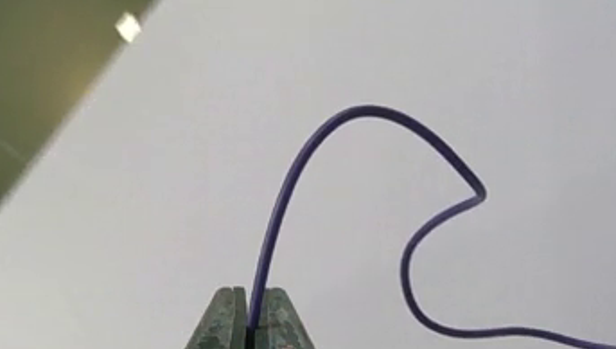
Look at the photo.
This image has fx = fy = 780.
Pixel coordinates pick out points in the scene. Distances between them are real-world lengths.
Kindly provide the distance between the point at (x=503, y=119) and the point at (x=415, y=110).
8 centimeters

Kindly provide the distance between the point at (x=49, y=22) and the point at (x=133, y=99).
133 centimeters

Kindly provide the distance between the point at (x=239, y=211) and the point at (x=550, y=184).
29 centimeters

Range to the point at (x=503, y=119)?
74 centimeters

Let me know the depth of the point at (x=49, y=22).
194 centimeters

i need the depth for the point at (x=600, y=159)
74 centimeters

